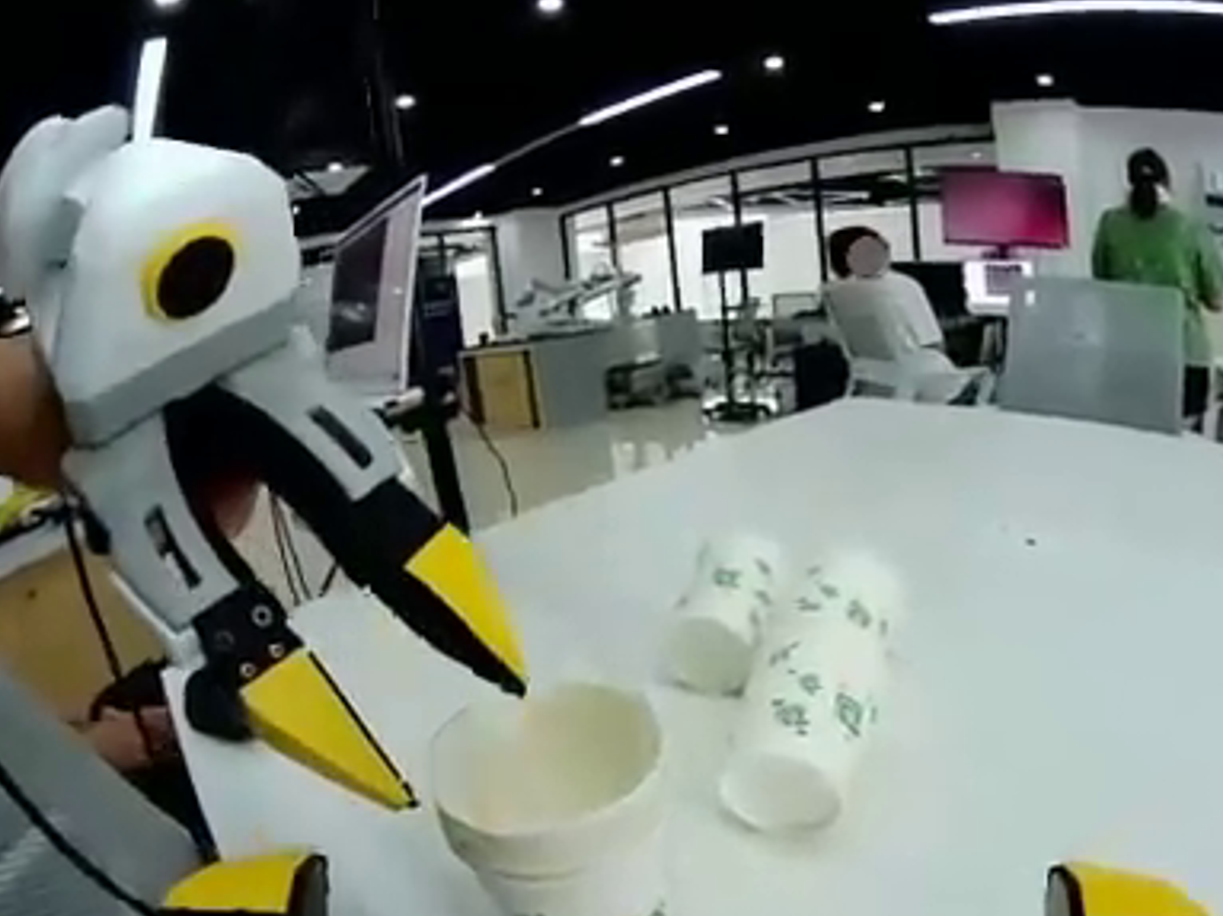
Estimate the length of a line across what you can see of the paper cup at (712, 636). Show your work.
Physical span ≈ 9.8 cm
Endpoints: (695, 691), (746, 536)
Apparent span = sqrt((746 - 695)^2 + (691 - 536)^2) = 163 px
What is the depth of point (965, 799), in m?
0.28
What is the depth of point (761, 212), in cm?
514.5
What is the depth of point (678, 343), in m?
5.26
